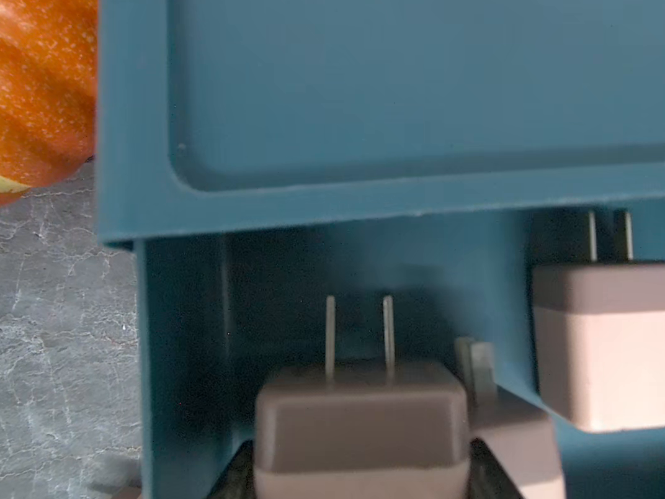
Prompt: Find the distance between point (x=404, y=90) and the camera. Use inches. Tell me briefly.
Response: In camera coordinates, point (x=404, y=90) has a depth of 3in.

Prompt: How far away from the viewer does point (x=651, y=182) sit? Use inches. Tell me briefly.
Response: Point (x=651, y=182) has a depth from the camera of 3in.

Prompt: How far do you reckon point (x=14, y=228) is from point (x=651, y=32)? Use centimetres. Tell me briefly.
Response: Taking depth into account, point (x=14, y=228) and point (x=651, y=32) are 34cm apart.

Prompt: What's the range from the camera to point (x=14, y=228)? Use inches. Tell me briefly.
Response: The range from the camera to point (x=14, y=228) is 11in.

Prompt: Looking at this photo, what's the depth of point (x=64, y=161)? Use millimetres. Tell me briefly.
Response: The distance between the lens and point (x=64, y=161) is 236mm.

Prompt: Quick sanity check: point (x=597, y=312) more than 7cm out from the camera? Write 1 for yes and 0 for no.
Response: 1

